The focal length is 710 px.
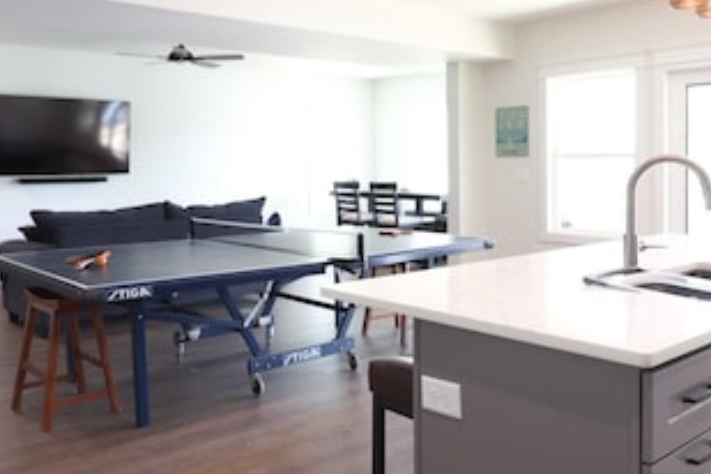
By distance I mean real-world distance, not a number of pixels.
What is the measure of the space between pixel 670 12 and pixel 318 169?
5.76m

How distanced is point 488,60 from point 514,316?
5710 millimetres

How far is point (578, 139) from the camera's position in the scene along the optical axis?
6608mm

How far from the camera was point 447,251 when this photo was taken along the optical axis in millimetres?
4365

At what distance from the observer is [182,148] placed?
9.13m

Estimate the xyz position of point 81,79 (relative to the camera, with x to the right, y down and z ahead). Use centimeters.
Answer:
(-320, -185, 823)

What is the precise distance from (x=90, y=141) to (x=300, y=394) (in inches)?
212

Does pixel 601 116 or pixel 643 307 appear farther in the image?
pixel 601 116

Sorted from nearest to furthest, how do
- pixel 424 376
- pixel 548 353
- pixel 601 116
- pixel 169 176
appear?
pixel 548 353 → pixel 424 376 → pixel 601 116 → pixel 169 176

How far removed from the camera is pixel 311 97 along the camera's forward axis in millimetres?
10289

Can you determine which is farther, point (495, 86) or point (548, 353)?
point (495, 86)

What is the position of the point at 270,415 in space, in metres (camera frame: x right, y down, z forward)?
(-0.43, 0.90, 3.66)

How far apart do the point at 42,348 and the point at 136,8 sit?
2.40 meters

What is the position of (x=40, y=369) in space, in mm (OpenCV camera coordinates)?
(-1913, 796, 4347)

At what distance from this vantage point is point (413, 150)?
10.5 meters

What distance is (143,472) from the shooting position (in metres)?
2.99

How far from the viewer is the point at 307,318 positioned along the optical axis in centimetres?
581

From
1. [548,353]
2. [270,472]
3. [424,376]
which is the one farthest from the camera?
[270,472]

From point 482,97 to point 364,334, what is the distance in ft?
10.2

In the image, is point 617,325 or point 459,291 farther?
point 459,291

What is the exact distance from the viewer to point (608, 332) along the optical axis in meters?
1.51

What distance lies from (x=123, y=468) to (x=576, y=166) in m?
4.98

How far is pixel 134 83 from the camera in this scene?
340 inches
